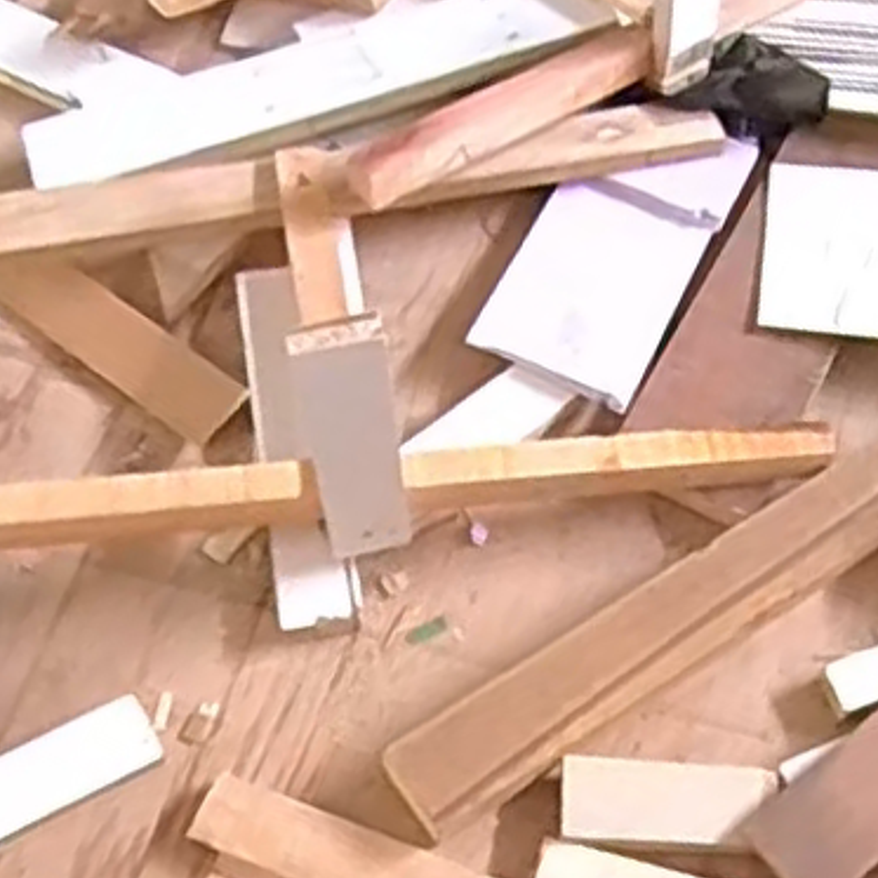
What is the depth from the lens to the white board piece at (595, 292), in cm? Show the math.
Opposite edges: (731, 138), (594, 399)
Physical size across the view ≈ 20.1 cm
Size in pixels = √((731 − 594)² + (399 − 138)²) = 295 px
Focal length ≈ 1360 px
Depth = focal length × physical size / size in pixels = 1360 × 20.1 / 295 = 92.7 cm
